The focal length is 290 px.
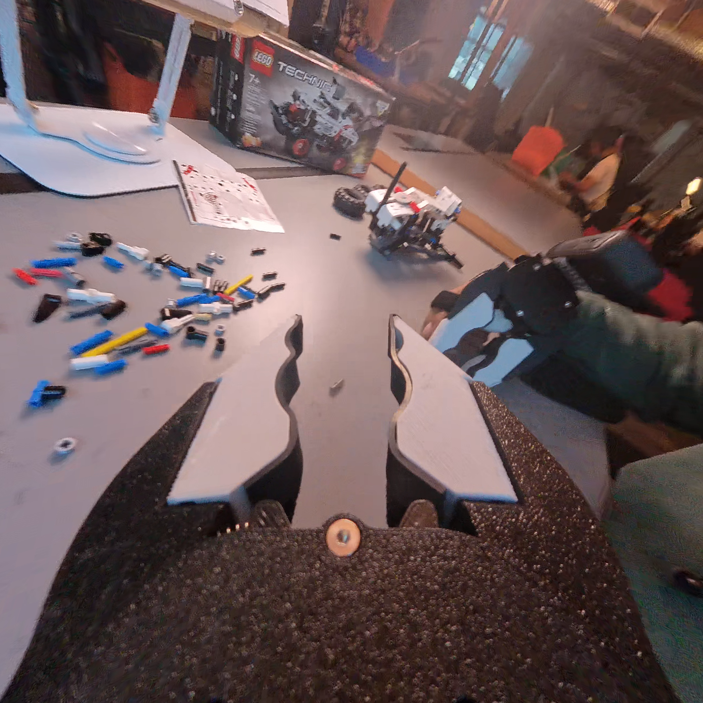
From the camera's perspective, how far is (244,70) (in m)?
0.41

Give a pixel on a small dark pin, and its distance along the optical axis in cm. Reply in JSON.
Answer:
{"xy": [337, 385], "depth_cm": 24.8}

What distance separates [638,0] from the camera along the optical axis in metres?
3.73

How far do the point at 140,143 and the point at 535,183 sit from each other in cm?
289.2

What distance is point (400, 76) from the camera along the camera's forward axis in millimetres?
2940

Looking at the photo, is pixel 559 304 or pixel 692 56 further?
pixel 692 56

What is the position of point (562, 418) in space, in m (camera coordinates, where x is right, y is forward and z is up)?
(0.251, 0.350, -0.079)

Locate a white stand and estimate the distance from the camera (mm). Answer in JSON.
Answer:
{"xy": [76, 152], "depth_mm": 308}

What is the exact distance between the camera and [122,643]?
0.04 meters

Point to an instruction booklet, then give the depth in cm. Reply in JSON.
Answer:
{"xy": [224, 197], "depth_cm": 36.4}

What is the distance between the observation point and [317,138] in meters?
0.52

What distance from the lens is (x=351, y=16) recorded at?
2773mm

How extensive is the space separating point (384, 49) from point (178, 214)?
3.65m

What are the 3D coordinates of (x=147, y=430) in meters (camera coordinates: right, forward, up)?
(-0.122, 0.177, -0.047)

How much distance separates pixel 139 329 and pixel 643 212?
5.92 meters

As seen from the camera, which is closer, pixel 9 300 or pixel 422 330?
pixel 9 300

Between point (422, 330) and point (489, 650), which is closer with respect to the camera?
point (489, 650)

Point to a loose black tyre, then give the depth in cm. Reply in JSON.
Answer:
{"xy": [348, 197], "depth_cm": 46.6}

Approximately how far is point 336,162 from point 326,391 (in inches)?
20.24

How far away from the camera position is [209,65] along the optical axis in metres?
1.88

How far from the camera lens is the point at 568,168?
10.037 ft
